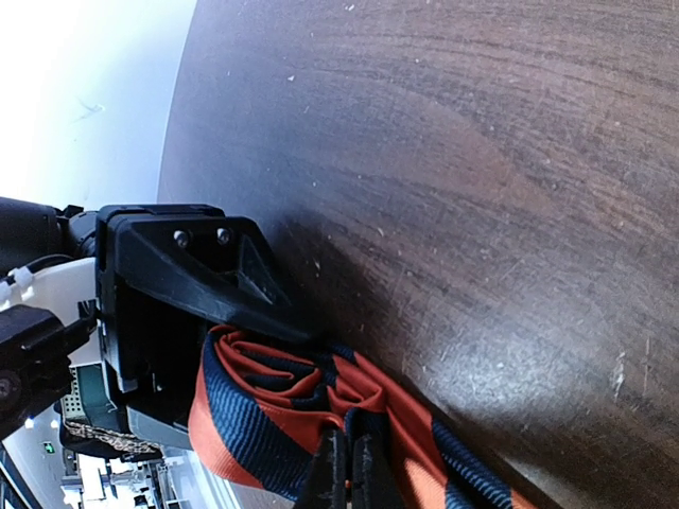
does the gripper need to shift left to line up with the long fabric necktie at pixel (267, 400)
Yes.
